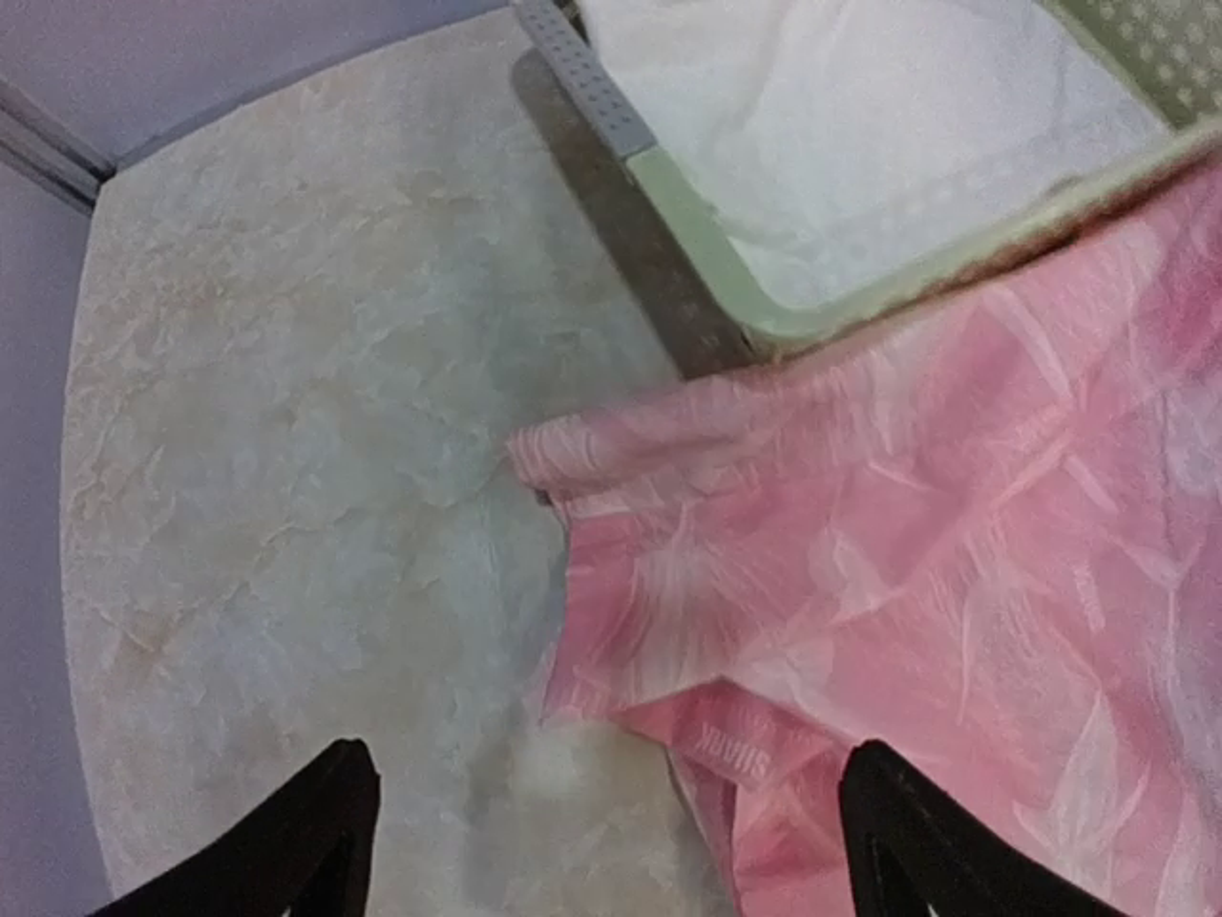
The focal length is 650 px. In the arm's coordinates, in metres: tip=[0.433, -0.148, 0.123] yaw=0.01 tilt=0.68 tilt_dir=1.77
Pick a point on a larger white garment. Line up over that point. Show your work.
Larger white garment: at (854, 134)
Where the gripper would land: (655, 697)
Offset right in the picture ≈ 0.080 m
Offset up in the picture ≈ 0.193 m
Picture right, in the arm's axes = (cos(yaw), sin(yaw)) = (cos(0.01), sin(0.01)) = (1.000, 0.010)
Picture up, in the arm's axes = (-sin(yaw), cos(yaw)) = (-0.010, 1.000)
Move = offset right × picture right + offset up × picture up = 0.080 × (1.000, 0.010) + 0.193 × (-0.010, 1.000) = (0.078, 0.194) m
Goal = tip + move = (0.433, -0.148) + (0.078, 0.194) = (0.511, 0.046) m
Distance to move = √(0.078² + 0.194²) = 0.209 m
Lined up already (within 0.02 m)? 0.209 ≥ 0.02, so no
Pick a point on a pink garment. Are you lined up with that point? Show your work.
Pink garment: at (930, 535)
Where the gripper would land: (655, 697)
Offset right in the picture ≈ 0.085 m
Offset up in the picture ≈ 0.045 m
Picture right, in the arm's axes = (cos(yaw), sin(yaw)) = (cos(0.01), sin(0.01)) = (1.000, 0.010)
Picture up, in the arm's axes = (-sin(yaw), cos(yaw)) = (-0.010, 1.000)
Move = offset right × picture right + offset up × picture up = 0.085 × (1.000, 0.010) + 0.045 × (-0.010, 1.000) = (0.085, 0.046) m
Goal = tip + move = (0.433, -0.148) + (0.085, 0.046) = (0.518, -0.102) m
Distance to move = √(0.085² + 0.046²) = 0.097 m
Lined up (within 0.02 m)? 0.097 ≥ 0.02, so no
